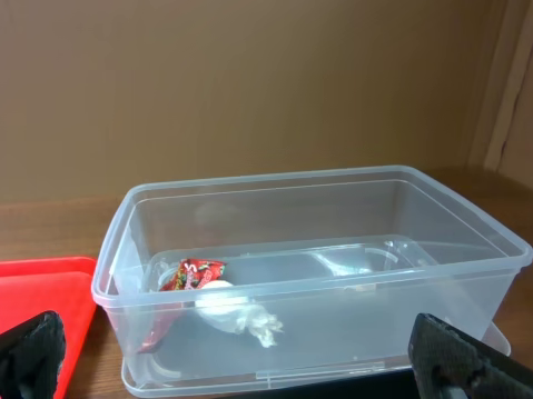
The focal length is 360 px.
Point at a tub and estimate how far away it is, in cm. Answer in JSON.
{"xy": [328, 199], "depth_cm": 40.4}
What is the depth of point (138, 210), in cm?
36.5
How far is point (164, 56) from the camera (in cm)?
52.9
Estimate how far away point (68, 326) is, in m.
0.341
